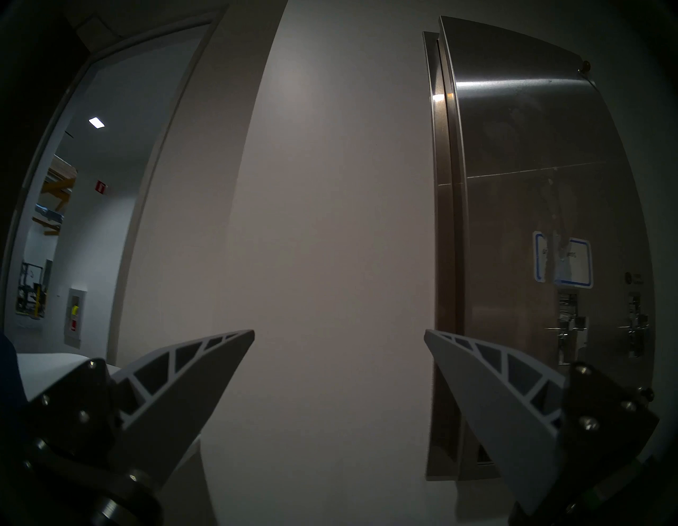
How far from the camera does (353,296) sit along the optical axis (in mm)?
312

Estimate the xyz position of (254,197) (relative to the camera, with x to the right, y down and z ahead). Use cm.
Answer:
(-11.9, -9.4, 35.6)

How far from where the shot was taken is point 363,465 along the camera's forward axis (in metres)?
0.270

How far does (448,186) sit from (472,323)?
0.535 feet

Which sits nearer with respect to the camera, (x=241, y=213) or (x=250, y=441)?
(x=250, y=441)

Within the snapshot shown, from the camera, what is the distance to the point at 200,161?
2.238ft

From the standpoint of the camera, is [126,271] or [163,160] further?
[163,160]

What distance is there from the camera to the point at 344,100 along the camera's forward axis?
0.376 meters

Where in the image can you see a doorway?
(72,220)

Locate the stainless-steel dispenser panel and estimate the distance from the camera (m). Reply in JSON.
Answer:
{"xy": [531, 206], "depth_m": 0.263}

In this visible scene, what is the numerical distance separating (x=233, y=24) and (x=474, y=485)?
1.440 meters

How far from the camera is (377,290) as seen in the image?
1.021 feet

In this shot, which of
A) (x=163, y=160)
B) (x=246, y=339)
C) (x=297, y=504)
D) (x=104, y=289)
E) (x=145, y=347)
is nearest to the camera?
(x=246, y=339)

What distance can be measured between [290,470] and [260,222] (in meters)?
0.313

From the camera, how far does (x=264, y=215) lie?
348 millimetres

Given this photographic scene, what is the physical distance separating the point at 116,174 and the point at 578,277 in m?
3.197

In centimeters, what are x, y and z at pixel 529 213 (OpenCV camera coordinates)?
(21.1, -5.6, 26.2)

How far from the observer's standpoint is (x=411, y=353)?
292 mm

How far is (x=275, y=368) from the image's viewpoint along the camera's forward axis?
302 millimetres
